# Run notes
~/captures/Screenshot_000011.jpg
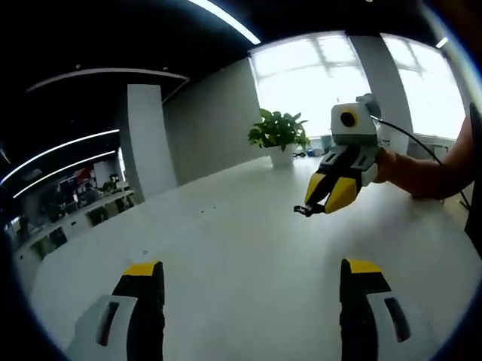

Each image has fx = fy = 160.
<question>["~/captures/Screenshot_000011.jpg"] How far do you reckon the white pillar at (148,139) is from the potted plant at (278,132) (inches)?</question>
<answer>Roughly 88.3 inches</answer>
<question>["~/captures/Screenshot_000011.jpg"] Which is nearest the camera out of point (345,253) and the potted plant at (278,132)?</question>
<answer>Point (345,253)</answer>
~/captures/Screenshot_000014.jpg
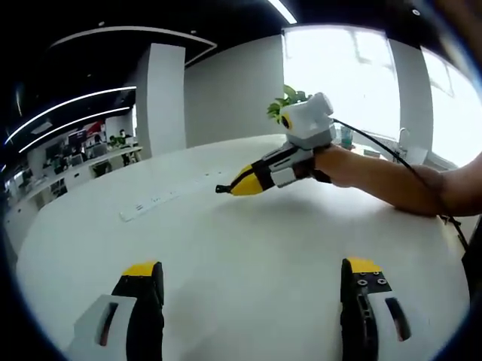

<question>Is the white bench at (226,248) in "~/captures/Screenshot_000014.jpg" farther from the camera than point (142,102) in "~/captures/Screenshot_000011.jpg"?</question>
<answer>No</answer>
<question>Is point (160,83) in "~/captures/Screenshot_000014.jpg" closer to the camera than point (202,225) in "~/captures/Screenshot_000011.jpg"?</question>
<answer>No</answer>
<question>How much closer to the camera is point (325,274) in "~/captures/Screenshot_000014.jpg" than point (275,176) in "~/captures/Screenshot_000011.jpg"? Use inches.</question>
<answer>22.7 inches</answer>
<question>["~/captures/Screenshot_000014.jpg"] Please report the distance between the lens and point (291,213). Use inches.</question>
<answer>Roughly 9.8 inches</answer>
